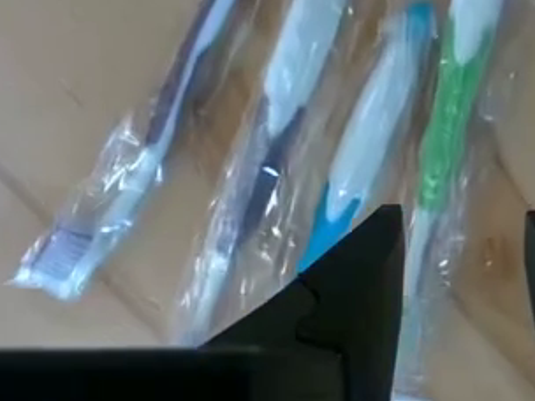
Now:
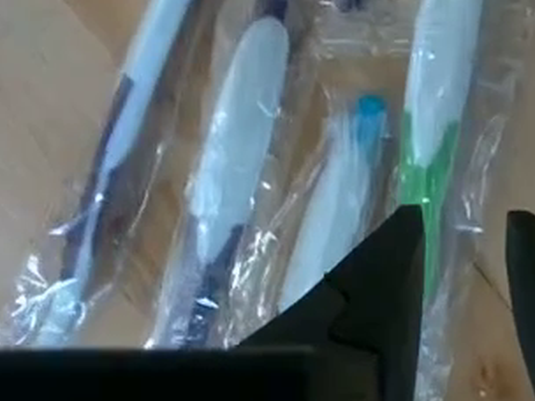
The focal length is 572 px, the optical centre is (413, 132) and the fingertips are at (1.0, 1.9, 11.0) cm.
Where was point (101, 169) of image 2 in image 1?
[191, 51]
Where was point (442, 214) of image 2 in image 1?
[473, 106]
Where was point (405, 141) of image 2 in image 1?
[448, 43]
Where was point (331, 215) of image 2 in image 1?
[381, 100]
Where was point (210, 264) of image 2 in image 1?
[277, 135]
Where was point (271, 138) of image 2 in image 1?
[337, 32]
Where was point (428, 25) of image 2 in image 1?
out of view
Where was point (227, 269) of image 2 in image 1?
[289, 145]
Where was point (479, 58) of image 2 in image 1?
out of view
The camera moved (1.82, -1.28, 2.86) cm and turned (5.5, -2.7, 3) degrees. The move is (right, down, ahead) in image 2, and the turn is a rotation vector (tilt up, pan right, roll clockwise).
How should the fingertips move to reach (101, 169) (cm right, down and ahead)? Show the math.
Same point in image 1: (191, 51)
Lens distortion: small
Without the rotation = (191, 51) rotated by (-5.5, 2.7, -3) degrees = (221, 118)
Disparity in x = 221 - 101 = 120 px
Pixels from centre = 221 - 413 = -192 px
Depth = (focal length × move right - pixels from centre × move ahead) / disparity = (572 × 1.82 - (-192) × 2.86) / 120 = (1041.04 - (-549.12)) / 120 = 1590.16 / 120 = 13.3 cm
Right of the camera = (x - centre x) × depth / focal length = (101 - 413) × 13.3 / 572 = -7.3 cm
Down from the camera = (y - centre y) × depth / focal length = (169 - 132) × 13.3 / 572 = 0.9 cm
From the fingertips = (right, down, depth) - fingertips = (-7.3, 0.9, 13.3) - (1.0, 1.9, 11.0) = (-8.3, -1.0, 2.3) cm
Would the fingertips close on that exact spot? no
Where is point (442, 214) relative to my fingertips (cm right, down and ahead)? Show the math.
Same point in image 1: (473, 106)
Lens distortion: small
Without the rotation = (473, 106) rotated by (-5.5, 2.7, -3) degrees = (500, 157)
Disparity in x = 500 - 442 = 58 px
Pixels from centre = 500 - 413 = 87 px
Depth = (focal length × move right - pixels from centre × move ahead) / disparity = (572 × 1.82 - 87 × 2.86) / 58 = (1041.04 - 248.82) / 58 = 792.22 / 58 = 13.7 cm
Right of the camera = (x - centre x) × depth / focal length = (442 - 413) × 13.7 / 572 = 0.7 cm
Down from the camera = (y - centre y) × depth / focal length = (214 - 132) × 13.7 / 572 = 2.0 cm
From the fingertips = (right, down, depth) - fingertips = (0.7, 2.0, 13.7) - (1.0, 1.9, 11.0) = (-0.3, 0.1, 2.7) cm
Would the fingertips close on that exact spot? no
